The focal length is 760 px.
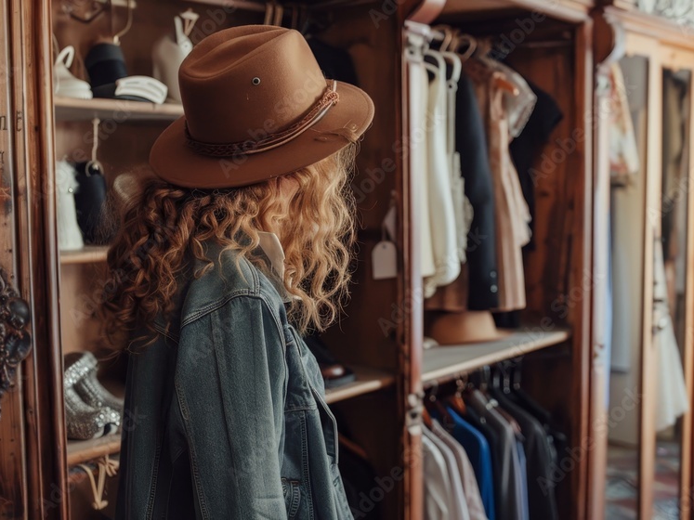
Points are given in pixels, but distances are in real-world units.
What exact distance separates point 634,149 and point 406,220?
1.13 metres

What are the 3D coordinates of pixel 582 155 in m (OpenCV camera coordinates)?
(0.68, -0.30, 2.22)

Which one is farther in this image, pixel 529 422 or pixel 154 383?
pixel 529 422

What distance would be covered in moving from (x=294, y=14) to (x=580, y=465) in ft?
5.02

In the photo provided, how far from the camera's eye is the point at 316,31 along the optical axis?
6.18 feet

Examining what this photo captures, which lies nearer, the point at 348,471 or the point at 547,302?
the point at 348,471

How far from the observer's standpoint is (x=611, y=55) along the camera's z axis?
217cm

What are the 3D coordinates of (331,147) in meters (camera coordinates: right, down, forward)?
(-0.02, -0.17, 1.12)

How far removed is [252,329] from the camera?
101 cm

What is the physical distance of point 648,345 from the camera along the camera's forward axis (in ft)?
8.26

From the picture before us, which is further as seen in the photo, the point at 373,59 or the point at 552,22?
the point at 552,22

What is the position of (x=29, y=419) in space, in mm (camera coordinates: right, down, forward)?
(-488, 245, 1156)

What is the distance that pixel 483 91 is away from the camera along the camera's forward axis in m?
2.14

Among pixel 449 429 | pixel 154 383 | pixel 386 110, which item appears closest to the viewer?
pixel 154 383

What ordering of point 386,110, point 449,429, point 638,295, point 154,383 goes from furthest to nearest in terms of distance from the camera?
point 638,295 > point 449,429 > point 386,110 > point 154,383

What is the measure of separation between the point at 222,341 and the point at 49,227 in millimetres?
367

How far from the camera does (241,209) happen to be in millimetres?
1094

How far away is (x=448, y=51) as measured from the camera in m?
2.14

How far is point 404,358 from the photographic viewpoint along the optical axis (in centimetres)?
176

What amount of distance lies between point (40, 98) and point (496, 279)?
4.40 feet

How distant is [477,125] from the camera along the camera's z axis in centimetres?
204

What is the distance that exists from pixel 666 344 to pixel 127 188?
2066 mm

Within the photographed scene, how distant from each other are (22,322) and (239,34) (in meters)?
0.55
